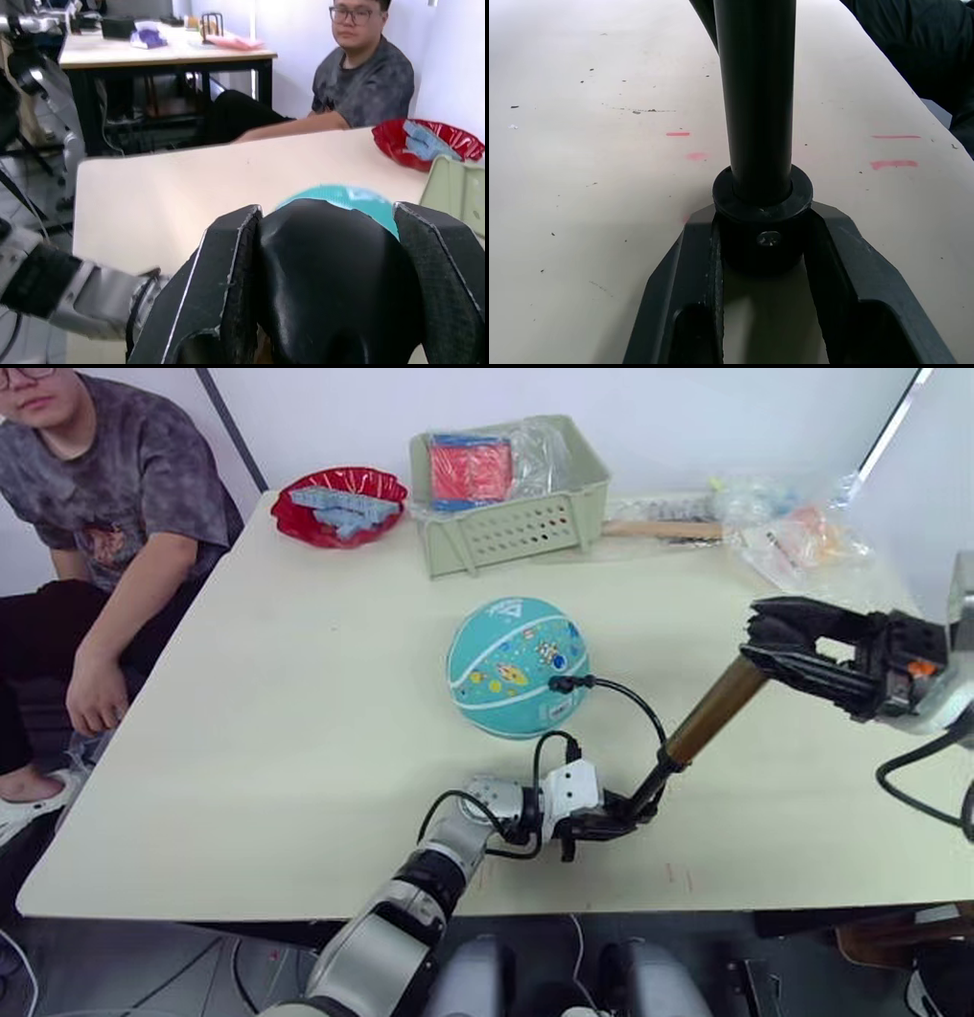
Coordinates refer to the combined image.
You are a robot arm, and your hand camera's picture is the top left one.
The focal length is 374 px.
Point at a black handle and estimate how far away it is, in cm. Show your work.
Position in the image: (335, 292)
Opposite edges: (257, 308), (420, 289)
Size in the image = √((420 - 257)² + (308 - 289)²) = 164 px
Real size ≈ 3.4 cm
Depth = focal length × real size / size in the image = 374 × 3.4 / 164 = 7.8 cm
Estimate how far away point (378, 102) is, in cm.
108.3
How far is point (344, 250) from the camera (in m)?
0.08
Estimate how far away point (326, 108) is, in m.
1.33
